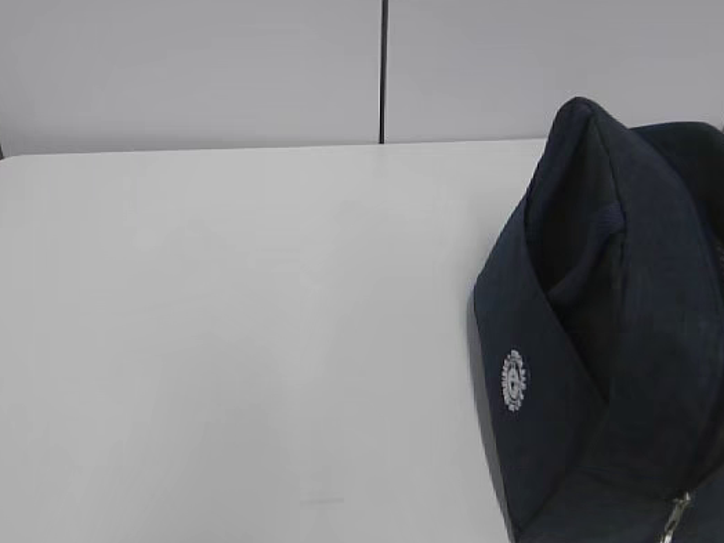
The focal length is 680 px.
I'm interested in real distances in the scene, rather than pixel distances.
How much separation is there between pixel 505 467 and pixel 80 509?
0.239 metres

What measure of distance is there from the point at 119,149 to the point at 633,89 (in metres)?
0.515

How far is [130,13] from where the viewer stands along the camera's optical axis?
1.923 ft

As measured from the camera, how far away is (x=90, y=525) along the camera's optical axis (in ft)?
1.269

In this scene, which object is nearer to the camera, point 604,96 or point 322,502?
point 322,502

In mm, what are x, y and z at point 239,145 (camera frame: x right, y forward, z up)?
(-122, 682, 126)

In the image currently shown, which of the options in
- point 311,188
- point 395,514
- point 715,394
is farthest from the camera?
point 311,188

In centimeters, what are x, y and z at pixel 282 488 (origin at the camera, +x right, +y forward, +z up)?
(-4.6, 40.2, -12.5)

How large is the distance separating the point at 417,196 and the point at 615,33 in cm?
24.8

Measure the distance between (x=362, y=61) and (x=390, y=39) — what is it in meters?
0.033

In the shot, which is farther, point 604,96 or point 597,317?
point 604,96

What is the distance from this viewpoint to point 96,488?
15.89 inches

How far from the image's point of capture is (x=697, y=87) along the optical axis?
0.677 m

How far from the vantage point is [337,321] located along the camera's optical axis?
0.499 m

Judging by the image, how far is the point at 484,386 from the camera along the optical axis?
0.454m

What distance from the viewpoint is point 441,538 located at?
1.242 feet

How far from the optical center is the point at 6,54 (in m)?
0.604

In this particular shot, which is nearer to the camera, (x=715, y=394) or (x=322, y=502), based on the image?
(x=715, y=394)

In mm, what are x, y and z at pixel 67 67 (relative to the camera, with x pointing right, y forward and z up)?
(-263, 615, 183)

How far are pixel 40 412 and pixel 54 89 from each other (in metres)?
0.324

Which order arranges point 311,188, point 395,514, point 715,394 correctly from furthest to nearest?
point 311,188, point 395,514, point 715,394

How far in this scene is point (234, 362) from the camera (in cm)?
47.1

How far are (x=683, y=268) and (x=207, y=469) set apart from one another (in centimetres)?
28.5
